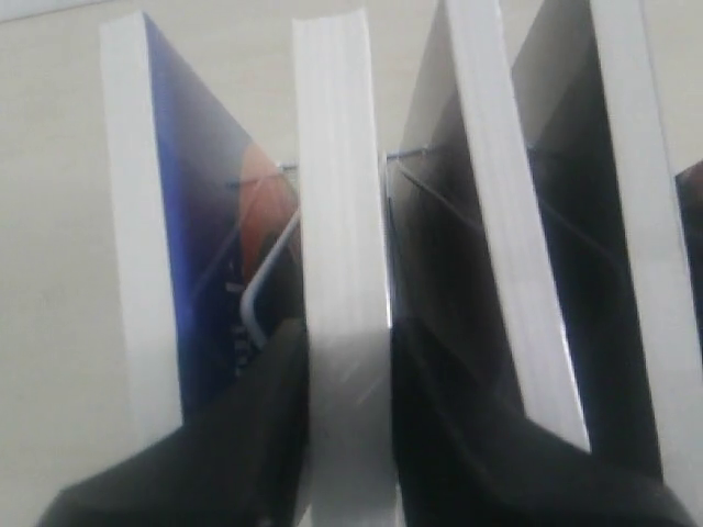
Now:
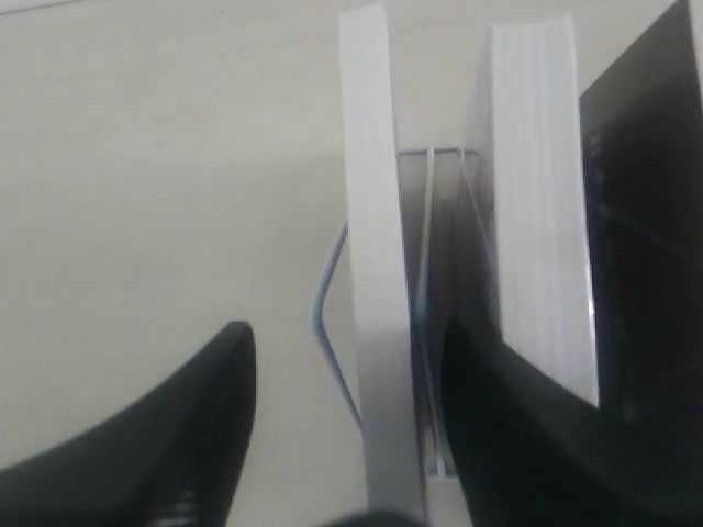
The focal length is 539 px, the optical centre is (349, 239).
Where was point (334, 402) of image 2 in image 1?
hidden
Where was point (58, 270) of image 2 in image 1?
out of view
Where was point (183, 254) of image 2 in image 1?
[94, 275]
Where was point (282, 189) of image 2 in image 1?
hidden
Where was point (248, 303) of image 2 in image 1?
hidden
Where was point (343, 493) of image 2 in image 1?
hidden
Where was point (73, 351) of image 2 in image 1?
out of view
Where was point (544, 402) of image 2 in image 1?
on the gripper
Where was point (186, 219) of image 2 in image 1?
[96, 239]
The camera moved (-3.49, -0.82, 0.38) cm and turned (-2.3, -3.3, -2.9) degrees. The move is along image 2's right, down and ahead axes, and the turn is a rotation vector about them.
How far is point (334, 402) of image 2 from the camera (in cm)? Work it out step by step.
In image 1: hidden, so can't triangulate
Depth: about 32.4 cm
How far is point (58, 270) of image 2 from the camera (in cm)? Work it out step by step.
In image 1: out of view, so can't triangulate
Depth: about 36.8 cm
